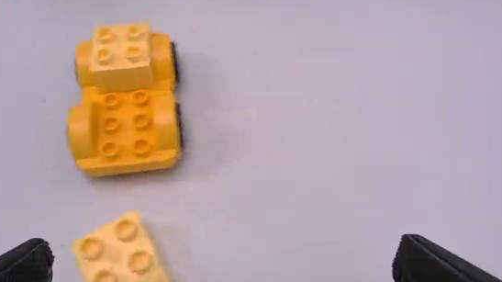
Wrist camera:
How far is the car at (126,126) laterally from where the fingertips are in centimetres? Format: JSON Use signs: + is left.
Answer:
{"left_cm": 5.3}
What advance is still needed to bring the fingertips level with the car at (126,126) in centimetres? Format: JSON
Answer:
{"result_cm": 10.3}
